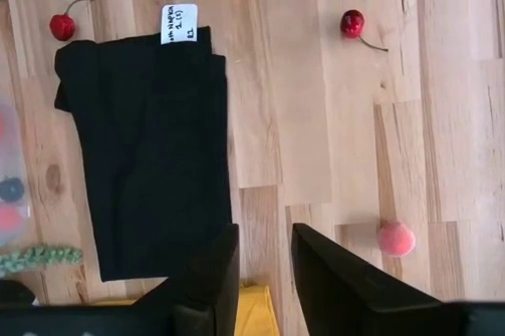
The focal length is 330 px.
How wide does the black cloth measure? Use a full sentence.

The breadth of the black cloth is about 14.3 cm.

how far apart the cherry at column 353, row 21 and the black cloth at column 144, row 88
Use a full sentence.

The direct distance between the cherry at column 353, row 21 and the black cloth at column 144, row 88 works out to 20.1 cm.

How long is the black cloth? Use a full sentence.

The longest measurement of the black cloth is around 23.8 cm.

Checking: how far is the cherry at column 353, row 21 from my camera right now? Use a full sentence.

The cherry at column 353, row 21 lies at roughly 28.4 cm from the camera.

